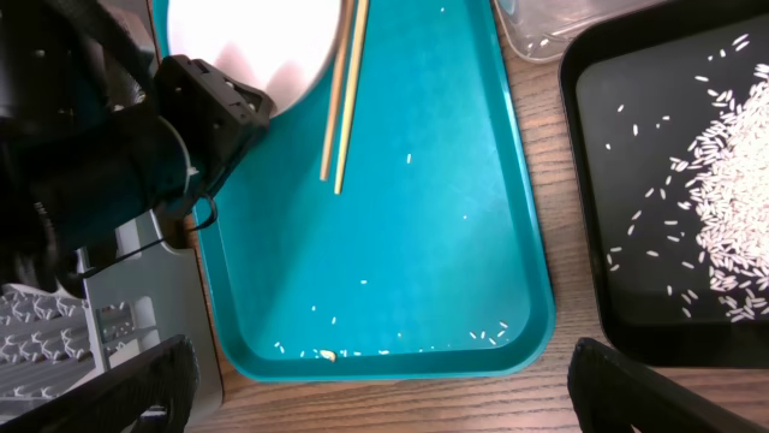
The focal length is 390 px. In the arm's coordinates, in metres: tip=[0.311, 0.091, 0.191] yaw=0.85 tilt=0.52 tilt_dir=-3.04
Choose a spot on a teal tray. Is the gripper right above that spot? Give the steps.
Teal tray: pixel (406, 257)
Where the gripper would land: (491, 243)
Error right in the image ≈ -0.063 m
Error up in the image ≈ -0.016 m
Image right, in the arm's axes = (cos(yaw), sin(yaw)) = (cos(0.85), sin(0.85)) = (0.660, 0.751)
Image up, in the arm's axes = (-sin(yaw), cos(yaw)) = (-0.751, 0.660)
Move = error right × image right + error up × image up = -0.063 × (0.660, 0.751) + (-0.016) × (-0.751, 0.660) = (-0.030, -0.058) m
New position = tip + move = (0.311, 0.091) + (-0.030, -0.058) = (0.281, 0.033) m
Distance to move = √((-0.030)² + (-0.058)²) = 0.065 m
Lined up (within 0.02 m)? 0.065 ≥ 0.02, so no
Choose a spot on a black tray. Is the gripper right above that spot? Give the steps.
Black tray: pixel (633, 61)
Where the gripper would land: (491, 243)
Error right in the image ≈ 0.080 m
Error up in the image ≈ 0.115 m
Image right, in the arm's axes = (cos(yaw), sin(yaw)) = (cos(0.85), sin(0.85)) = (0.660, 0.751)
Image up, in the arm's axes = (-sin(yaw), cos(yaw)) = (-0.751, 0.660)
Move = error right × image right + error up × image up = 0.080 × (0.660, 0.751) + 0.115 × (-0.751, 0.660) = (-0.034, 0.136) m
New position = tip + move = (0.311, 0.091) + (-0.034, 0.136) = (0.277, 0.227) m
Distance to move = √((-0.034)² + 0.136²) = 0.140 m
Lined up (within 0.02 m)? 0.140 ≥ 0.02, so no
